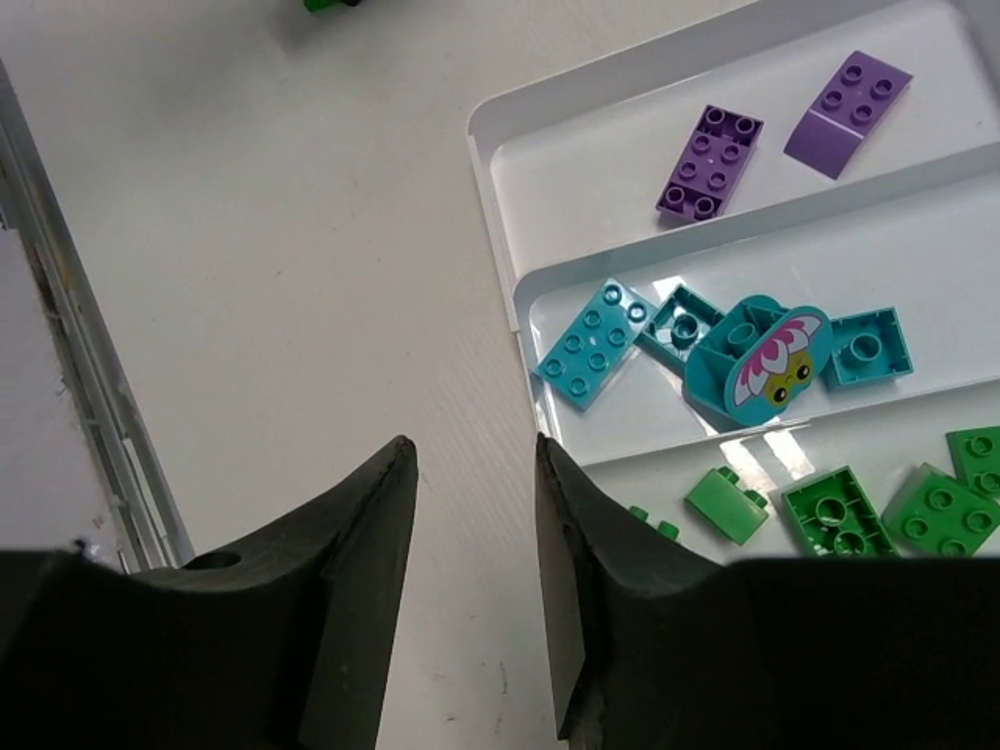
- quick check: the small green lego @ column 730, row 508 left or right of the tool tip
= right
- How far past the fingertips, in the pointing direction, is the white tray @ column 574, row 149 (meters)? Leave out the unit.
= 0.255
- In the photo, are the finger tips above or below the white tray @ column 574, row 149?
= Below
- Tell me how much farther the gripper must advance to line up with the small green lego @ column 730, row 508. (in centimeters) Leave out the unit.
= 5.0
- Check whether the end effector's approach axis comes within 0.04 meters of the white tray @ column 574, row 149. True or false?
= False
